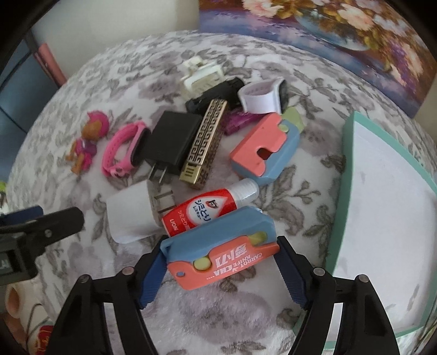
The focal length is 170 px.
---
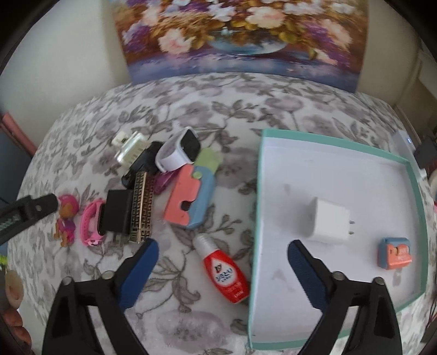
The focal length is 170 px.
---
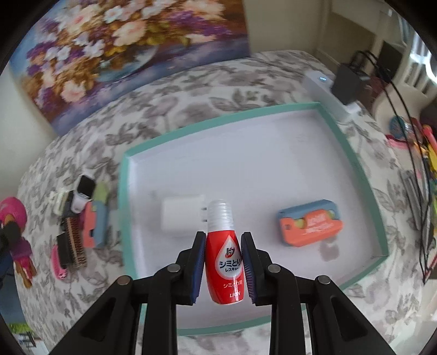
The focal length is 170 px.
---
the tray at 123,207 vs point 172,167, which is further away Point 172,167
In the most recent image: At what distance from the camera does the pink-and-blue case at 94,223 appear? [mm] 185 millimetres
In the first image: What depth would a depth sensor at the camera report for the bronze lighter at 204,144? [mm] 129 millimetres
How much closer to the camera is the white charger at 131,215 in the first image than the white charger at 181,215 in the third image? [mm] 48 millimetres
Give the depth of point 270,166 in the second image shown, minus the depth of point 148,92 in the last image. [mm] -95 millimetres
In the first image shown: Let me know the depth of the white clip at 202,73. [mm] 151 millimetres
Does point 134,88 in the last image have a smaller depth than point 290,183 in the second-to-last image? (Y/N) N
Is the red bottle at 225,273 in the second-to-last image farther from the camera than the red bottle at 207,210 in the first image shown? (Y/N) Y
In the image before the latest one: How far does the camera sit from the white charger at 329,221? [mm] 135 millimetres
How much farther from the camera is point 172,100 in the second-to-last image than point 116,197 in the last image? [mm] 66 millimetres
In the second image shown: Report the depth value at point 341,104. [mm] 249 millimetres
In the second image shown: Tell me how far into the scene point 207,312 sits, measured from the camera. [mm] 138 millimetres
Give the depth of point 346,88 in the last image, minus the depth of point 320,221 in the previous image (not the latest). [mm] 29 millimetres
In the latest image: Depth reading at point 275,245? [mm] 166 millimetres
